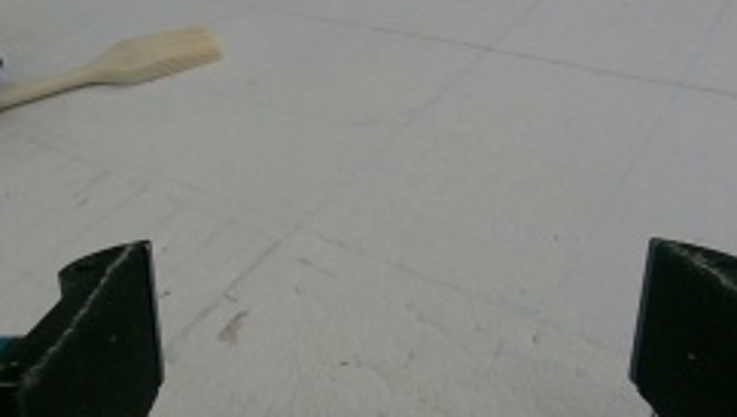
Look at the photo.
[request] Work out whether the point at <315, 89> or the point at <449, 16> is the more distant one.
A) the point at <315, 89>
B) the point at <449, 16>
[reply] B
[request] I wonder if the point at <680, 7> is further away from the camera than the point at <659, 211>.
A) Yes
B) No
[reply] A
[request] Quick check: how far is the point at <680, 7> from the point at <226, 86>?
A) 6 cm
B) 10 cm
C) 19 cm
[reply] C
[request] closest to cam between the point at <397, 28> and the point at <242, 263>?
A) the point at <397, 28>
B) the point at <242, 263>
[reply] B
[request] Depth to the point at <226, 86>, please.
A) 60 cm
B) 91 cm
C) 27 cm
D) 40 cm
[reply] C
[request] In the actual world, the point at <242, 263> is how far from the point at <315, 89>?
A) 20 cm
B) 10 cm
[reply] B
